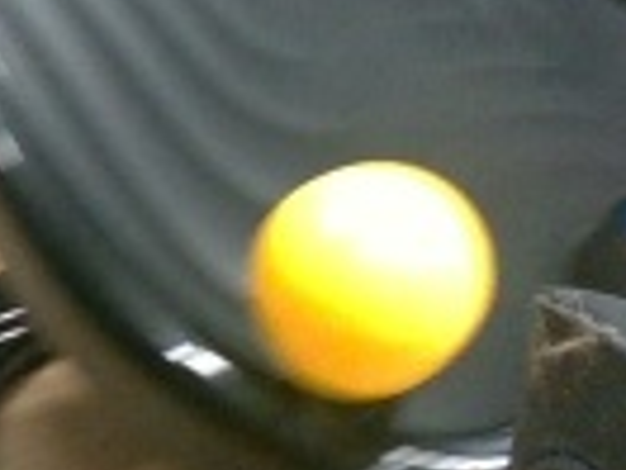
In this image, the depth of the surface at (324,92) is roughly 0.250 m.
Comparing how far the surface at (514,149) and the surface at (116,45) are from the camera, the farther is the surface at (514,149).
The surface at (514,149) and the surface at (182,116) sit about 0.093 m from each other.
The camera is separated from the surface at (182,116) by 0.216 m.
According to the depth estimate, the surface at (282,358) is 0.147 m from the camera.
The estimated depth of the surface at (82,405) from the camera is 0.351 m.
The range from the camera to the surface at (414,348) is 0.139 m.
